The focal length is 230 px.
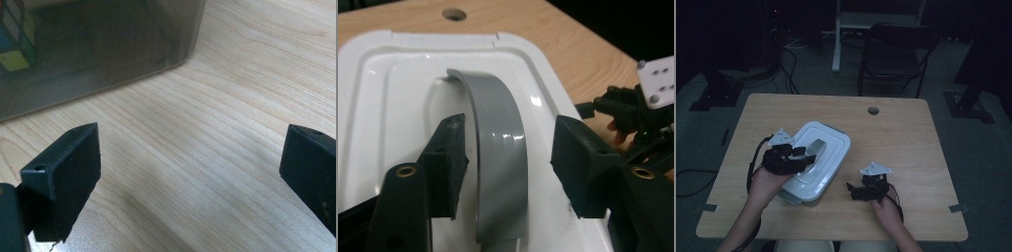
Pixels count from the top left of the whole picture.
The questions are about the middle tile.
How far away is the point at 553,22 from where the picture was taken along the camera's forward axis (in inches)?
20.71

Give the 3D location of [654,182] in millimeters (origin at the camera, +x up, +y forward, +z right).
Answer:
(-16, 67, 42)

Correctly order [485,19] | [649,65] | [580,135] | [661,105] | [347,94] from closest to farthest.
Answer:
[580,135] → [347,94] → [661,105] → [649,65] → [485,19]

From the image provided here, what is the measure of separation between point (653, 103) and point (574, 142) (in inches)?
5.93

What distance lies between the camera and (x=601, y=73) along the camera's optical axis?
0.447 m

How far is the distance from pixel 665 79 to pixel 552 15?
1.329 ft

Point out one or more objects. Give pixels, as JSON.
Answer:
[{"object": "grey handle", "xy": [501, 157]}]

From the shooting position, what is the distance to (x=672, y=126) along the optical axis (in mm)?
214

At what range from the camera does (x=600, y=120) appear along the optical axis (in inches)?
14.65

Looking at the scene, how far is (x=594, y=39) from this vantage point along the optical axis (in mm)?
519

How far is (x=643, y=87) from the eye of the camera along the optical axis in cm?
20.9

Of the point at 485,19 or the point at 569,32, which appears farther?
the point at 569,32

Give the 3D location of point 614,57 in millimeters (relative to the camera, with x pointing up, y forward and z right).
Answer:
(144, 494, 227)

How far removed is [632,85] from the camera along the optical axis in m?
0.449

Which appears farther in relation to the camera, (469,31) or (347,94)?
(469,31)

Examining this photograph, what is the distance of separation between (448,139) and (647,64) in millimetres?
213

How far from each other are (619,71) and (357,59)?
0.456 meters

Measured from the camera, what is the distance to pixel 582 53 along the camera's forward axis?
0.478 metres
